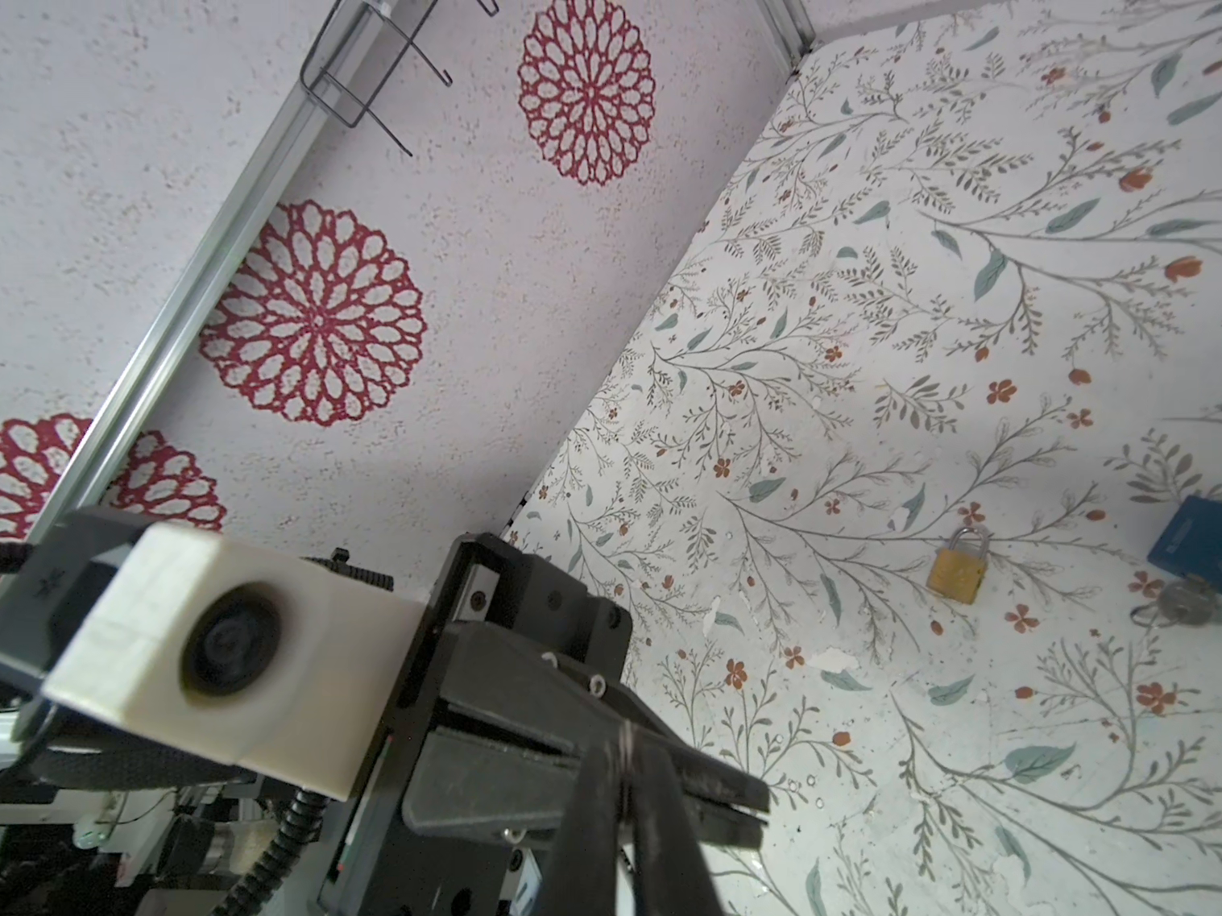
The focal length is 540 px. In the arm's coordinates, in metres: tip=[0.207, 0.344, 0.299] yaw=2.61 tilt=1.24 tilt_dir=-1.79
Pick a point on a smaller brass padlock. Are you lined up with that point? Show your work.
Smaller brass padlock: pixel (956, 578)
Where the gripper would land if lowered vertically: (723, 799)
Gap right in the image ≈ 0.026 m
Gap up in the image ≈ 0.124 m
Image right, in the arm's axes = (cos(yaw), sin(yaw)) = (cos(2.61), sin(2.61)) = (-0.862, 0.507)
Image up, in the arm's axes = (-sin(yaw), cos(yaw)) = (-0.507, -0.862)
Move = gap right × image right + gap up × image up = 0.026 × (-0.862, 0.507) + 0.124 × (-0.507, -0.862) = (-0.085, -0.094) m
Goal = tip + move = (0.207, 0.344) + (-0.085, -0.094) = (0.122, 0.250) m
Length of the move = √((-0.085)² + (-0.094)²) = 0.127 m
Lined up (within 0.02 m)? 0.127 ≥ 0.02, so no
